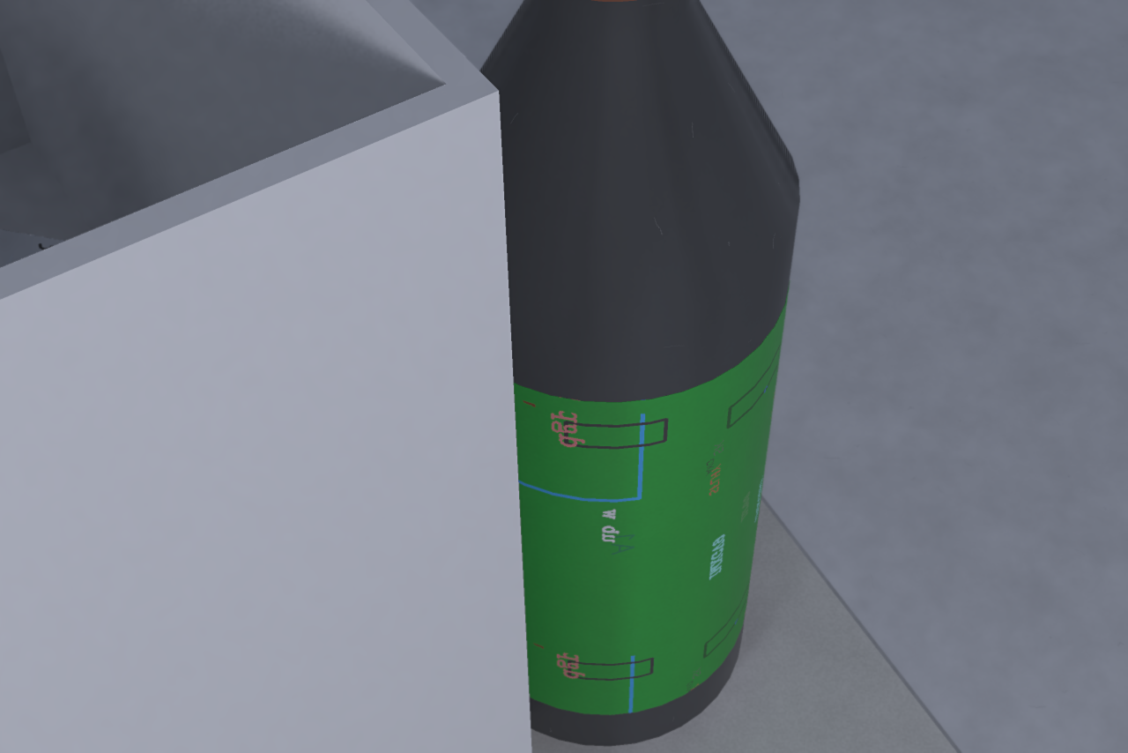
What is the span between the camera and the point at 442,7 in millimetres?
1886

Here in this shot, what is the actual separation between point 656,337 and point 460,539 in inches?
1.94

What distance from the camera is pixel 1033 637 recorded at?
52.20 inches

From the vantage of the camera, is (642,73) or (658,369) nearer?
(642,73)

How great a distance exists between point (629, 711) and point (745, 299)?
12.9cm

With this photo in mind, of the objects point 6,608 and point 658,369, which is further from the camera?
point 658,369

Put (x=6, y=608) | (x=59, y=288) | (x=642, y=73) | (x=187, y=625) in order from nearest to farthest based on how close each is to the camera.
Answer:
(x=59, y=288) → (x=6, y=608) → (x=187, y=625) → (x=642, y=73)

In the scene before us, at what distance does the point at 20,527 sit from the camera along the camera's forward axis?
208mm

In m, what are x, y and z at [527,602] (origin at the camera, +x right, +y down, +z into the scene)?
(-0.008, 0.048, 0.351)

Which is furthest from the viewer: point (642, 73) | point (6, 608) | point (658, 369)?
point (658, 369)

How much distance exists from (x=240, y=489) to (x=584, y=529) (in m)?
0.110

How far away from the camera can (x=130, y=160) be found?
15.84 inches

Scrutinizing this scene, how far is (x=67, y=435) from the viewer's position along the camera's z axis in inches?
7.95

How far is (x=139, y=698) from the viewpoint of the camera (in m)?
0.246

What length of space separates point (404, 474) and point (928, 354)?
133.1 cm

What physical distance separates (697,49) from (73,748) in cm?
14.6

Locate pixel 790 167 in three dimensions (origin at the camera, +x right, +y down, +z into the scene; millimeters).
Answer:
(41, -38, 299)

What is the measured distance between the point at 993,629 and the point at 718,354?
1.105 meters

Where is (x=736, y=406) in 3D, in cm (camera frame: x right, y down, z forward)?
(3.2, 0.6, 31.0)

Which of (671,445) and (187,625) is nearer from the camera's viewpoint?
(187,625)

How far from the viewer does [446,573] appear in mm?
272

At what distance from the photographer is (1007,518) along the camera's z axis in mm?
1404

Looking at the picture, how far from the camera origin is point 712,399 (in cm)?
30.3
